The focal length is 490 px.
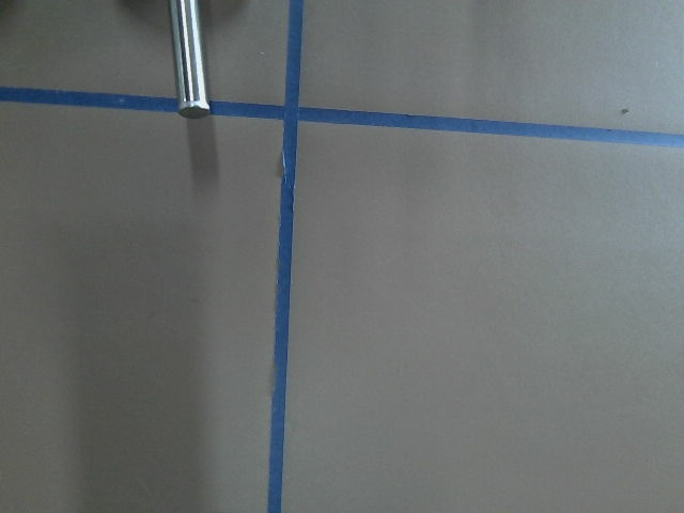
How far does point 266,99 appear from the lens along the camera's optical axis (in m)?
0.352

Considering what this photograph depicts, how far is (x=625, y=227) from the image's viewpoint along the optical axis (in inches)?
15.05

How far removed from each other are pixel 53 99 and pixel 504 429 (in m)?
0.402

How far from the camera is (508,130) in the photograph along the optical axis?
371 millimetres

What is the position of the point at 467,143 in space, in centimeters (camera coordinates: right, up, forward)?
(9.3, 8.3, 36.8)

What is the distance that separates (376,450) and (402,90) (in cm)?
26.6

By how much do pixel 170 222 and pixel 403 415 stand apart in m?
0.219

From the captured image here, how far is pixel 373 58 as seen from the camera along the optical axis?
36.0 centimetres

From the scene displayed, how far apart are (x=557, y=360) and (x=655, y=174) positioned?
0.539 feet

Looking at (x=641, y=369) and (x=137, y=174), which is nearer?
(x=137, y=174)

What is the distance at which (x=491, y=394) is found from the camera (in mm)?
374

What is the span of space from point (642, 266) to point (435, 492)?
0.774 feet

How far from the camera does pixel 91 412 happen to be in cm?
34.4

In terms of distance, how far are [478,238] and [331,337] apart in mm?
131

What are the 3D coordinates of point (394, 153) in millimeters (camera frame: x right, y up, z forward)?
(38, 75, 363)

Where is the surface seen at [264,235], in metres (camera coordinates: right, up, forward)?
(-0.056, 0.014, 0.354)

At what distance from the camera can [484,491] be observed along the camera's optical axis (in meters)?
0.374

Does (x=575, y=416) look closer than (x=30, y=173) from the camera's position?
No

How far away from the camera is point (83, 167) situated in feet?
1.118

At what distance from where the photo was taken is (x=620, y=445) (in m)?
0.385

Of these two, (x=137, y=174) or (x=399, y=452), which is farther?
(x=399, y=452)
